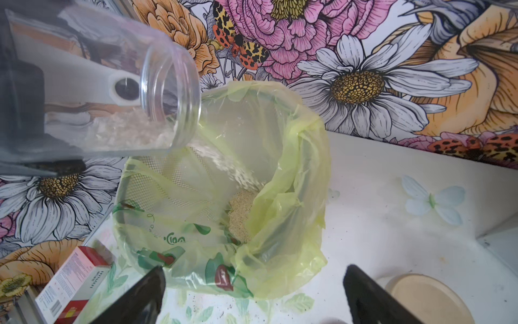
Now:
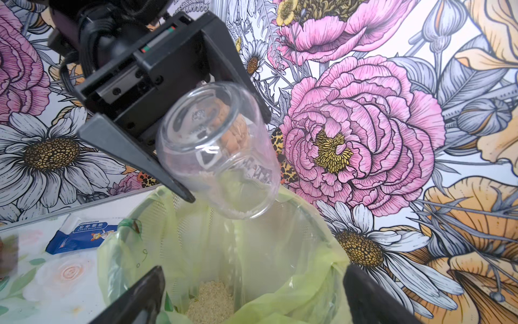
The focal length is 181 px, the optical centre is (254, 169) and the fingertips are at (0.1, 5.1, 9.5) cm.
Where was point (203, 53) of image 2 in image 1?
out of view
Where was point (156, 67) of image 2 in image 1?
out of view
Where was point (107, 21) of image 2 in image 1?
out of view
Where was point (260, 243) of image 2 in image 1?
[249, 145]
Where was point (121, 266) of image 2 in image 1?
[129, 240]
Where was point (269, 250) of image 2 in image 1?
[259, 146]
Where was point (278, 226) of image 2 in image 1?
[254, 122]
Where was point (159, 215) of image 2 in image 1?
[145, 182]
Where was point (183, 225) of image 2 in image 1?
[177, 174]
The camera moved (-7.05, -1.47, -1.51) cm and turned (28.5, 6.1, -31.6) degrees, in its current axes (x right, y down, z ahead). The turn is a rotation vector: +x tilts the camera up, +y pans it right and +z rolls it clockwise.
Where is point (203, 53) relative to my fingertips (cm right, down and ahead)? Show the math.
Match in image 1: out of view, so can't triangulate
Estimated depth ≈ 15.1 cm
Right of the camera ≈ -4.3 cm
Down from the camera ≈ -9.0 cm
From the fingertips = (right, down, depth) − fingertips = (-4.3, -9.0, 15.1) − (0.1, 5.1, 9.5) = (-4.4, -14.1, 5.6) cm
Between the fingers? no
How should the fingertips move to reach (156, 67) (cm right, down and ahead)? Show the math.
Match in image 1: out of view, so can't triangulate
Estimated depth ≈ 13.1 cm
Right of the camera ≈ -7.1 cm
Down from the camera ≈ -6.9 cm
From the fingertips = (right, down, depth) − fingertips = (-7.1, -6.9, 13.1) − (0.1, 5.1, 9.5) = (-7.2, -12.0, 3.6) cm
Between the fingers? no
